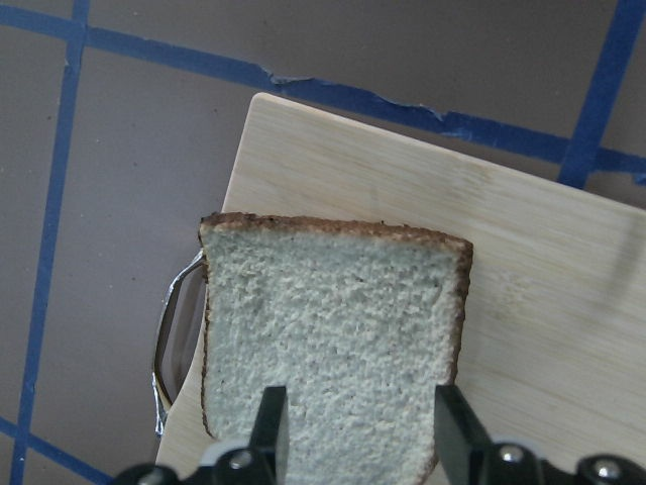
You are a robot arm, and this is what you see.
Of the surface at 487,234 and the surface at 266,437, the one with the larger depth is the surface at 487,234.
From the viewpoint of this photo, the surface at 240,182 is 198 millimeters away.
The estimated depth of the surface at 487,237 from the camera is 173 millimeters.
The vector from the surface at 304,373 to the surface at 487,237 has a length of 88 millimeters.
